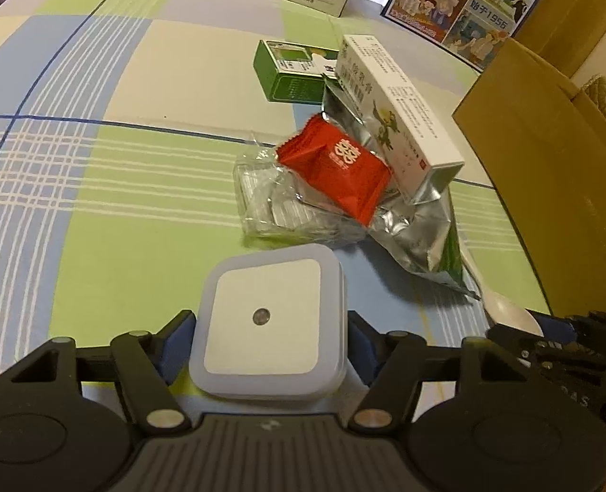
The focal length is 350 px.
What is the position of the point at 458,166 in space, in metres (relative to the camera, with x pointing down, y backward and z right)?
(-0.042, -0.178, 0.085)

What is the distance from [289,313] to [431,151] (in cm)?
11.3

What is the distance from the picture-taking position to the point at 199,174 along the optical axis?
0.211m

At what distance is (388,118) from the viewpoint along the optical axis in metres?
0.196

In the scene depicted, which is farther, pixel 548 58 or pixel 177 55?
pixel 548 58

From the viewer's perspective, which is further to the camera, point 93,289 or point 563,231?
point 563,231

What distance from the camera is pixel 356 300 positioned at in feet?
0.677

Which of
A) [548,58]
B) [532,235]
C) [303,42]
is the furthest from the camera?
[548,58]

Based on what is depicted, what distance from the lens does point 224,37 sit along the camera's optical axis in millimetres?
303

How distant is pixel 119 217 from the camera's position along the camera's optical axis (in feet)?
0.582

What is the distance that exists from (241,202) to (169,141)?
0.221ft

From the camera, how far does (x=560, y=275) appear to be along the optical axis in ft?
0.857

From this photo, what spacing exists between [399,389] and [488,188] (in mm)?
322

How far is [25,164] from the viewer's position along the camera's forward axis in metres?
0.166

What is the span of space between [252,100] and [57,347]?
23.8 cm

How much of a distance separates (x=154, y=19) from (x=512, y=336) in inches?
16.40

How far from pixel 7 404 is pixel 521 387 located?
0.111 m

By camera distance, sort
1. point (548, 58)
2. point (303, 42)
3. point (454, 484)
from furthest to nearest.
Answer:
point (548, 58)
point (303, 42)
point (454, 484)

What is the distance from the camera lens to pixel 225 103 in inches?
9.94

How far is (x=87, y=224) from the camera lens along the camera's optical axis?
167 millimetres

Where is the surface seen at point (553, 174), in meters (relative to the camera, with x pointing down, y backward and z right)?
(-0.062, -0.261, 0.232)

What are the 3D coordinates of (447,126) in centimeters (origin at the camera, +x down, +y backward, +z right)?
(-13.3, -36.3, 16.6)

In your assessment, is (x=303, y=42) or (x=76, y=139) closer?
(x=76, y=139)
